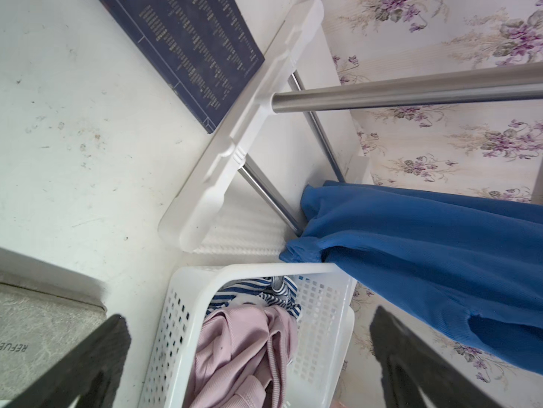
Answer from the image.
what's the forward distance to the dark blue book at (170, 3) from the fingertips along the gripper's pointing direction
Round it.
Roughly 24 centimetres.

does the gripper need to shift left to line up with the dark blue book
Yes.

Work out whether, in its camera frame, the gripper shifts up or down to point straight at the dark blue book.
Up.

